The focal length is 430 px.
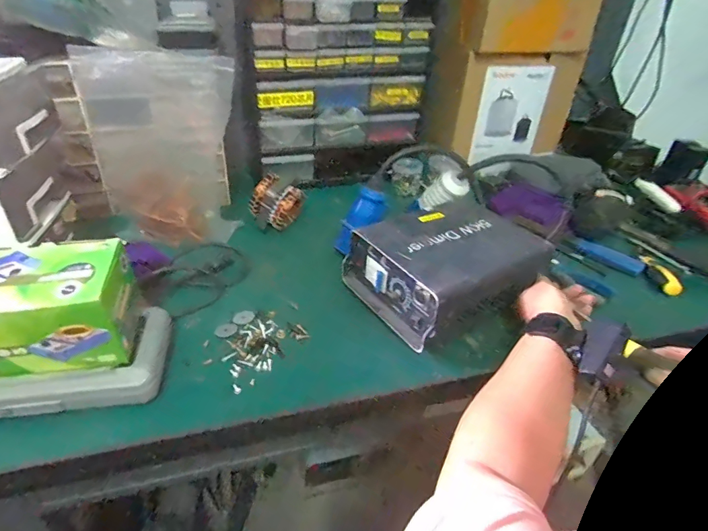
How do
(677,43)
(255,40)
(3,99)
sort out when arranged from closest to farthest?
(3,99) → (255,40) → (677,43)

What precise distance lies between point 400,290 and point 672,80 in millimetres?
1238

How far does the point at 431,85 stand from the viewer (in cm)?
97.4

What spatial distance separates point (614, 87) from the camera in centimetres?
127.5

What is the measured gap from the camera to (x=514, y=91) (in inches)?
37.10

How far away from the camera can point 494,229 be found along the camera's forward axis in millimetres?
632

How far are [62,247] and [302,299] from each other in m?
0.308

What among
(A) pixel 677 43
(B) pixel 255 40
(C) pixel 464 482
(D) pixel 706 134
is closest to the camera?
(C) pixel 464 482

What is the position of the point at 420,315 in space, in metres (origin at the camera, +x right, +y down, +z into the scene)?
(0.082, 0.062, 0.544)

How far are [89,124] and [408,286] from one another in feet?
1.933

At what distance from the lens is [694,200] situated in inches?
35.74

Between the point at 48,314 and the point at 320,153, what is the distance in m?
0.639

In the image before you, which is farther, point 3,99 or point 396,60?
point 396,60

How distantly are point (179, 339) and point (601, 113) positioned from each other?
1062 millimetres

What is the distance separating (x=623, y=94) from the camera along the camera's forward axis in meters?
1.319

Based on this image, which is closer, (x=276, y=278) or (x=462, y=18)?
(x=276, y=278)

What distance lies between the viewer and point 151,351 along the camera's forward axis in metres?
0.474

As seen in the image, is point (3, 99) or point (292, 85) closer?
point (3, 99)

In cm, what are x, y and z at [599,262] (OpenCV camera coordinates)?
(42.2, -0.6, 76.9)

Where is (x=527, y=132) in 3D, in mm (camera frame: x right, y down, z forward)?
(394, -305, 1005)

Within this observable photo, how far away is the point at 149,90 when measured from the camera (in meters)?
0.688

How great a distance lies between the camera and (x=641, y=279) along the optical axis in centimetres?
72.6

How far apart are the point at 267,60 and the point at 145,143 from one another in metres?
0.264
